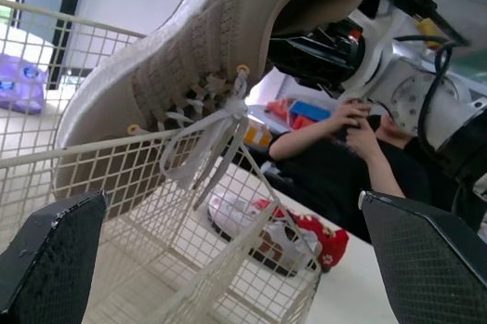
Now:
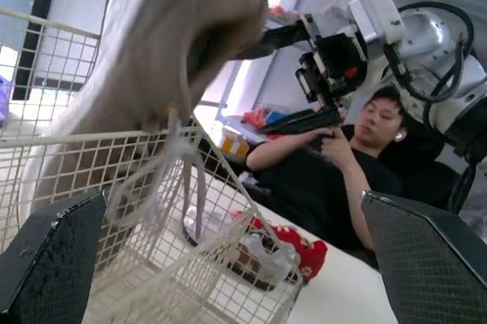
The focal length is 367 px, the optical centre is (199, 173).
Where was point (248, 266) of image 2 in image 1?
[270, 253]
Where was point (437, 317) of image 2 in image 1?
on the gripper
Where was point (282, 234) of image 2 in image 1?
[304, 222]
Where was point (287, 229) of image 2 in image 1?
[310, 218]
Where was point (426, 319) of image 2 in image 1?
on the gripper
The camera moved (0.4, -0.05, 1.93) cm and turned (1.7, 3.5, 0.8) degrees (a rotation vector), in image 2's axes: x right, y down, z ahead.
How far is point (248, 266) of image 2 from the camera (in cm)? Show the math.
Match in image 1: (270, 253)
Lens distortion: small
With the camera's turn undone = (270, 253) rotated by (-1.7, -3.5, -0.8) degrees = (249, 263)
Disparity in y = 263 - 266 = -3 px, too small to triangulate
Depth ≈ 45.0 cm
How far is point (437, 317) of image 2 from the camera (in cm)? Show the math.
Match in image 1: it moves with the camera, so can't triangulate
Depth ≈ 6.9 cm
